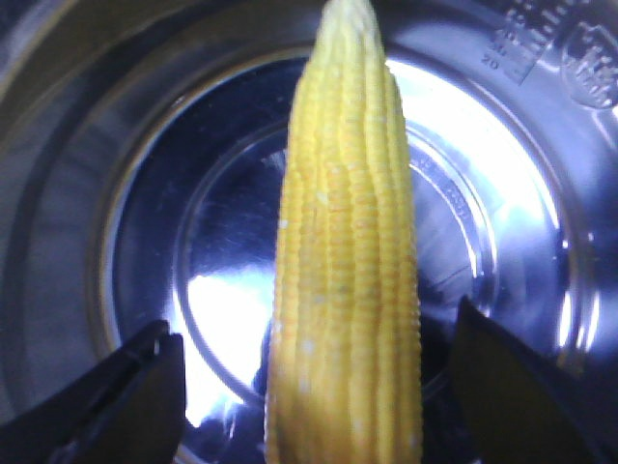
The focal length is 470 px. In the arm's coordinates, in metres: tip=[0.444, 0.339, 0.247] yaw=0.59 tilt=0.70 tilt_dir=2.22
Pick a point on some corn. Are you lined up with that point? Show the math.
Corn: pixel (344, 391)
Spot straight below the gripper: (318, 351)
Error right in the picture ≈ 0.006 m
Error up in the picture ≈ -0.009 m
Picture right, in the arm's axes = (cos(yaw), sin(yaw)) = (cos(0.59), sin(0.59)) = (0.831, 0.556)
Picture up, in the arm's axes = (-sin(yaw), cos(yaw)) = (-0.556, 0.831)
Move = error right × picture right + error up × picture up = 0.006 × (0.831, 0.556) + (-0.009) × (-0.556, 0.831) = (0.010, -0.004) m
New position = tip + move = (0.444, 0.339) + (0.010, -0.004) = (0.454, 0.335) m
Length of the move = √(0.010² + (-0.004)²) = 0.011 m
Lined up (within 0.02 m)? 0.011 < 0.02, so yes
